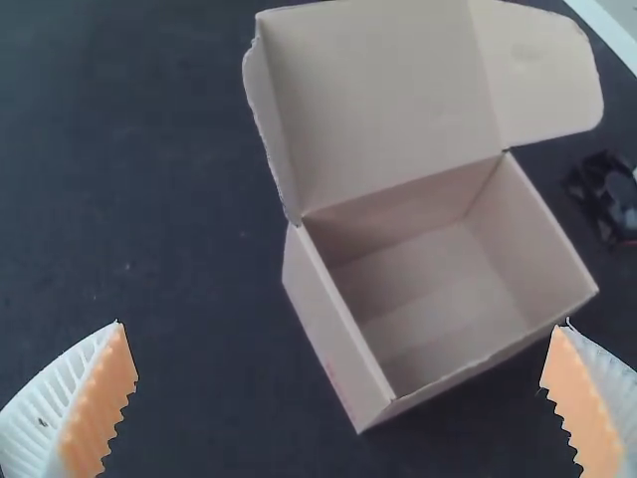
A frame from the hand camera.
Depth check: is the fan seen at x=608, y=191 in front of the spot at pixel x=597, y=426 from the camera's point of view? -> No
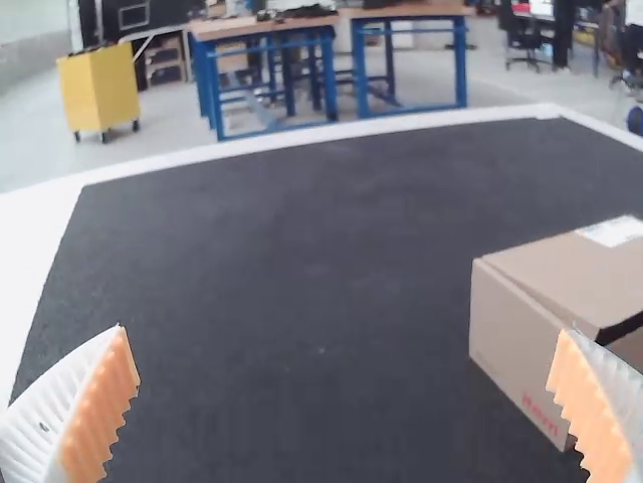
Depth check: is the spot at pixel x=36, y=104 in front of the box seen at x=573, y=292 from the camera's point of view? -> No
